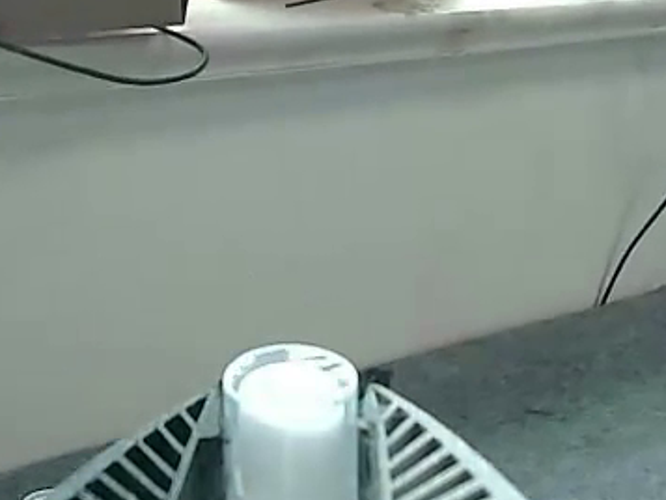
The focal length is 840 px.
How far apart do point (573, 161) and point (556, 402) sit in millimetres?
184

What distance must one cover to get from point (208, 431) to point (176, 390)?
43.9 centimetres

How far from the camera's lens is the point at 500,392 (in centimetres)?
63.2

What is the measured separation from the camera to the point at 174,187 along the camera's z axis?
0.495m

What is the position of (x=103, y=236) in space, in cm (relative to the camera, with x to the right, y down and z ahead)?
(-13.4, -0.8, 48.2)

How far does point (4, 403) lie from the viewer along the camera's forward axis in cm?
48.8

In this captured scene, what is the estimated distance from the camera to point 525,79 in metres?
0.601

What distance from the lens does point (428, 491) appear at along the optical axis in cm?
10.9

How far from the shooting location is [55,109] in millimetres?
436

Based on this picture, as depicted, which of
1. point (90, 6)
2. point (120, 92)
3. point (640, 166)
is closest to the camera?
point (90, 6)

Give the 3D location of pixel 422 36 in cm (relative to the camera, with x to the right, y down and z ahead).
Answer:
(5.3, -12.7, 51.8)

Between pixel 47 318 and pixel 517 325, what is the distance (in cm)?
40.4

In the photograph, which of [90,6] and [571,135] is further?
[571,135]

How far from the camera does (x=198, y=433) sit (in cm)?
12.8

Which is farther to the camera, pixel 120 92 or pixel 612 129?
pixel 612 129

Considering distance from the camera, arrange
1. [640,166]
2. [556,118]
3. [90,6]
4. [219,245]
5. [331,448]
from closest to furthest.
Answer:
[331,448] < [90,6] < [219,245] < [556,118] < [640,166]

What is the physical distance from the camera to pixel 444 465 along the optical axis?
0.113 meters

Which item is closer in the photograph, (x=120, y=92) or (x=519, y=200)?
(x=120, y=92)

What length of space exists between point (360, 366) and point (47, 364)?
0.809ft

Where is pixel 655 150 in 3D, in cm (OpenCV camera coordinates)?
(25.9, -8.0, 71.3)

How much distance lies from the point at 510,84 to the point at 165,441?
1.684 feet

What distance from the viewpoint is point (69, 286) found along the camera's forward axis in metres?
0.483

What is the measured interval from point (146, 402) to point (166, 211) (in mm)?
134
